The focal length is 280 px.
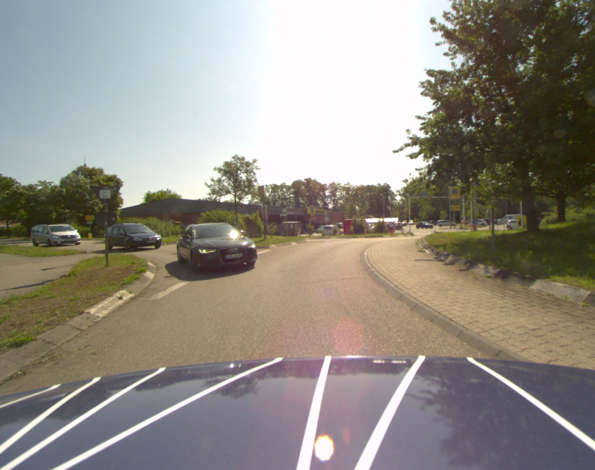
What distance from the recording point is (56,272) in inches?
447

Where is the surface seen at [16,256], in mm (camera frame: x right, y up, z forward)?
(-16362, -1167, 18501)

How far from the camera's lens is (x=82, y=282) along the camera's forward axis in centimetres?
878

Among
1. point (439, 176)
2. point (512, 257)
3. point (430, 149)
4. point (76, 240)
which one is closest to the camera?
point (512, 257)

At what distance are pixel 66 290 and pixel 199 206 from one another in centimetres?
4729

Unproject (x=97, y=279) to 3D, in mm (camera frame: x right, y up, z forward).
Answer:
(-5767, -1259, 8954)

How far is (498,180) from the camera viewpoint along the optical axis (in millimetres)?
15410

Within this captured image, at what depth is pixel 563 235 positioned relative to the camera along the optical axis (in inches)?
333

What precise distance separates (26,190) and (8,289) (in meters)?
48.3

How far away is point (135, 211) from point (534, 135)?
216 ft

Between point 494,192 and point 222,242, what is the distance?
1590 centimetres

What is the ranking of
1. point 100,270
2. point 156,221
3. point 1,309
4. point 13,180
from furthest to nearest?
point 13,180 → point 156,221 → point 100,270 → point 1,309

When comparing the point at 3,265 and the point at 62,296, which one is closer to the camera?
the point at 62,296

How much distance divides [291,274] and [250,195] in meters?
11.5

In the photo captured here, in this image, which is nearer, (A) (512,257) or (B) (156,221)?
(A) (512,257)

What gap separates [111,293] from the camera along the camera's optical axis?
23.2 feet

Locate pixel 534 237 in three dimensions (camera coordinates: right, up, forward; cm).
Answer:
(865, -10, 912)

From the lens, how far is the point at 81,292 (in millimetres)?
7500

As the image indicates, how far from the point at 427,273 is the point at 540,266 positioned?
258 cm

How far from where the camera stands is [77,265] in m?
12.4

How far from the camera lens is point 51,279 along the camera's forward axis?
984 cm

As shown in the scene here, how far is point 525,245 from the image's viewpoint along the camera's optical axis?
8569 mm

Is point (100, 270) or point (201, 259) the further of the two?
point (100, 270)
